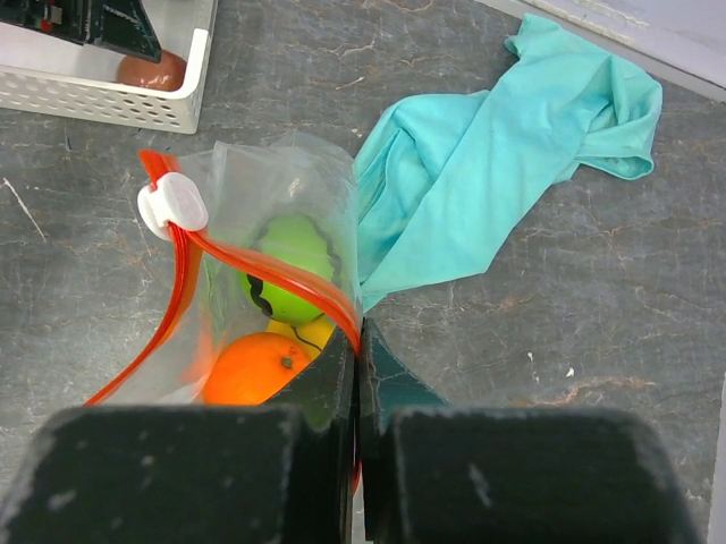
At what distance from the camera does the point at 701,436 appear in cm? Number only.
46.8
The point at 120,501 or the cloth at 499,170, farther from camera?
cloth at 499,170
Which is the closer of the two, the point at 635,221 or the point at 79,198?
point at 79,198
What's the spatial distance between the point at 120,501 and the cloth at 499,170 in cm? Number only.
44.6
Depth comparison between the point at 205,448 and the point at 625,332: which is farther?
point at 625,332
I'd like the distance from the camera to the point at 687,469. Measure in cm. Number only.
45.9
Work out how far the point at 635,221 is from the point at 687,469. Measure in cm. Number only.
26.9
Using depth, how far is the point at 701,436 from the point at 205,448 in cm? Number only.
59.6
